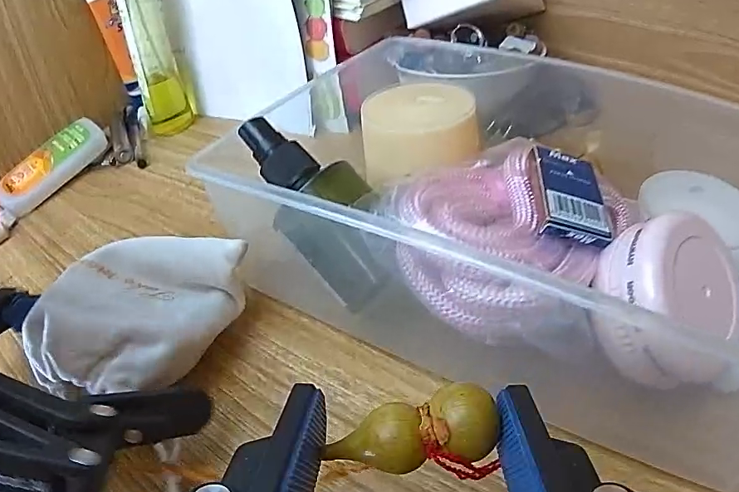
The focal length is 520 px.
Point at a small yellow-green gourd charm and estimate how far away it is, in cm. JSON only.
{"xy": [421, 429], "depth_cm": 10.8}
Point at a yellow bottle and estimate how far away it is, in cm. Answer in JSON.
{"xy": [140, 12], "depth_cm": 32.3}
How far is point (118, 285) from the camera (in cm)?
19.0
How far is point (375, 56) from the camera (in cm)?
27.9
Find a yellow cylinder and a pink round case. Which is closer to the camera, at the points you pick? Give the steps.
Yellow cylinder: pixel (418, 120), depth: about 21.4 cm
Pink round case: pixel (680, 296), depth: about 14.9 cm
Compare the depths: 14.9 < 21.4
Answer: pink round case
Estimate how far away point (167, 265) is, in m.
0.200
